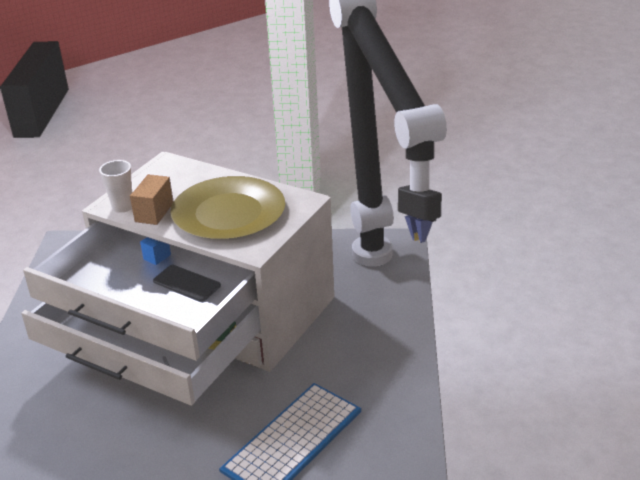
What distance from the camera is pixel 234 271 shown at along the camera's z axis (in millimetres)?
2038

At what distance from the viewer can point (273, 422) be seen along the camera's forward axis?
6.281 feet

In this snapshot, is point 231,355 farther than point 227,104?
No

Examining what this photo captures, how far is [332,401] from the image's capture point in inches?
77.06

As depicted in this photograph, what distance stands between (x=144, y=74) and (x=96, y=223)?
341.2 centimetres

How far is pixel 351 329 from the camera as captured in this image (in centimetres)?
217.1

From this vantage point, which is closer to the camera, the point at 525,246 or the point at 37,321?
the point at 37,321

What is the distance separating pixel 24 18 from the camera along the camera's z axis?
5162 millimetres

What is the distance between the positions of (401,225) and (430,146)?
6.634ft

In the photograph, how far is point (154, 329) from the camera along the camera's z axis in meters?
1.822

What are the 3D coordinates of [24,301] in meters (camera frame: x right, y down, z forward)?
(-0.743, 0.155, 2.309)

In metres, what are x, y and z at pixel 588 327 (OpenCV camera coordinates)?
(0.991, 0.323, 3.388)

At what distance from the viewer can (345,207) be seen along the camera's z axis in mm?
4113

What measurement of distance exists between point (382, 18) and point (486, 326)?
3050 millimetres

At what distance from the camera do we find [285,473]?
1802 mm

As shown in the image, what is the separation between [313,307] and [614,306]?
1727mm

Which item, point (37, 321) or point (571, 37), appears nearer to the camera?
point (37, 321)
